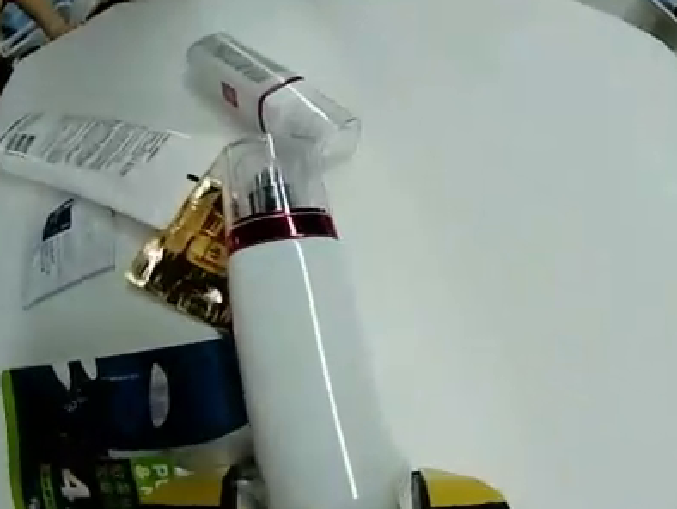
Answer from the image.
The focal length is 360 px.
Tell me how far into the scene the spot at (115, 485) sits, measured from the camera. 100 millimetres
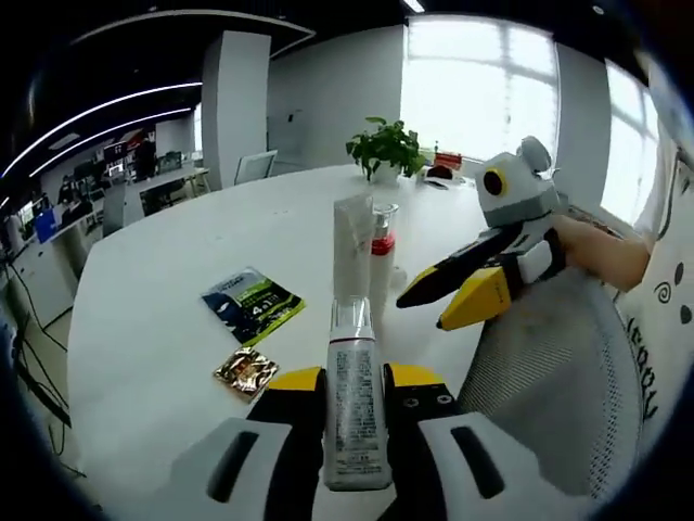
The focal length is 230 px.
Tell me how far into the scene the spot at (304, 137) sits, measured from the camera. 2934 millimetres
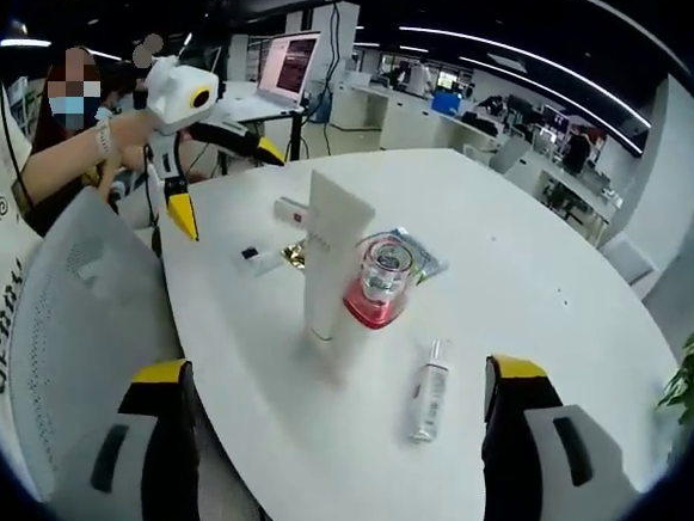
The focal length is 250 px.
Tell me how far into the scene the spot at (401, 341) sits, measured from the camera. 293 millimetres
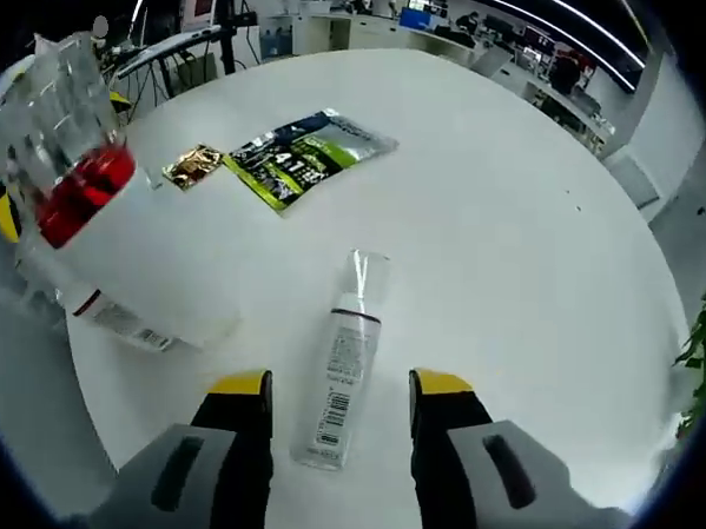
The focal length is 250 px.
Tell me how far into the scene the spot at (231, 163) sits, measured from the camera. 221 millimetres
